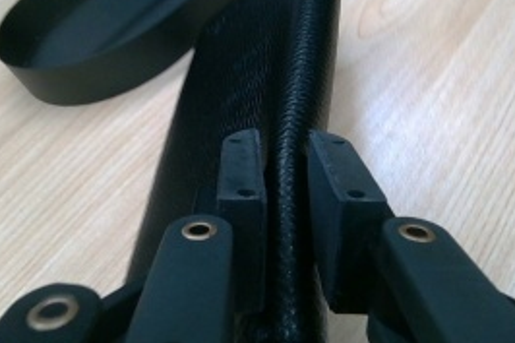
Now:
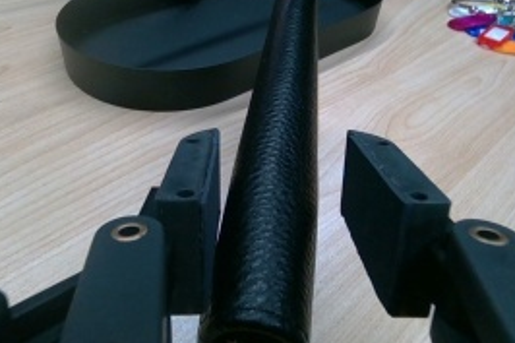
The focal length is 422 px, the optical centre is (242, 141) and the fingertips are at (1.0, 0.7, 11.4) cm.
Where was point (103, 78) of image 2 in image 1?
[60, 82]
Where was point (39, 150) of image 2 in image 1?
[13, 177]
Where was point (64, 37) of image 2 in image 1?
[7, 59]
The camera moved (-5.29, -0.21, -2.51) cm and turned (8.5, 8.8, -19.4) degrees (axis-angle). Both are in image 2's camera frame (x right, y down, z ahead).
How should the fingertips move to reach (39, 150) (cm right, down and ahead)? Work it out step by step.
Same point in image 1: (13, 177)
Lens distortion: small
With the camera's turn undone = (13, 177) rotated by (-8.5, -8.8, 19.4) degrees = (-91, 147)
Parallax in x = -91 - 39 = -130 px
Pixels from centre = -91 - 242 = -333 px
Depth = (focal length * move right - pixels from centre * move ahead) / parallax = (422 * (-5.29) - (-333) * (-2.51)) / (-130) = (-2232.38 - 835.83) / (-130) = -3068.21 / (-130) = 23.6 cm
Right of the camera = (x - centre x) * depth / focal length = (39 - 242) * 23.6 / 422 = -11.4 cm
Down from the camera = (y - centre y) * depth / focal length = (150 - 141) * 23.6 / 422 = 0.5 cm
From the fingertips = (right, down, depth) - fingertips = (-11.4, 0.5, 23.6) - (1.0, 0.7, 11.4) = (-12.4, -0.2, 12.2) cm
Between the fingers? no
